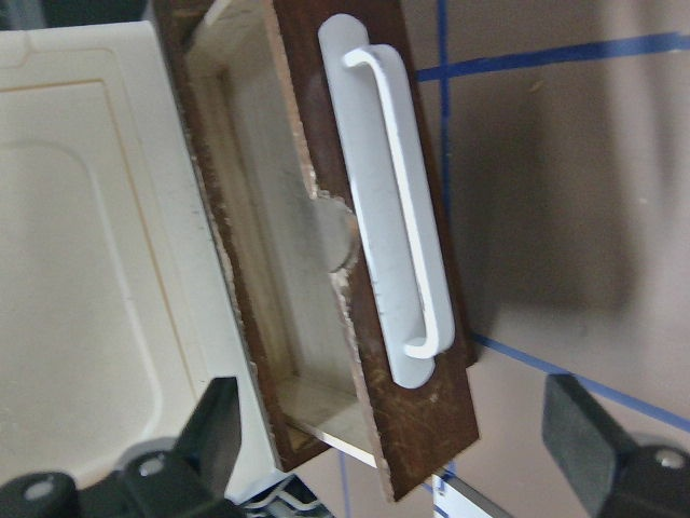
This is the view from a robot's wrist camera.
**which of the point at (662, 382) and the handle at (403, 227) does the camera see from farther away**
The point at (662, 382).

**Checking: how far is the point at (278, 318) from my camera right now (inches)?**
17.8 inches.

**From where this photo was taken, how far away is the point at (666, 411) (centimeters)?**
34.1 centimeters.

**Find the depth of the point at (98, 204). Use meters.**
0.342 meters.

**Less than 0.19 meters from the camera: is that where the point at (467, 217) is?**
Nope.

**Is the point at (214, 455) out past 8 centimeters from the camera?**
Yep.

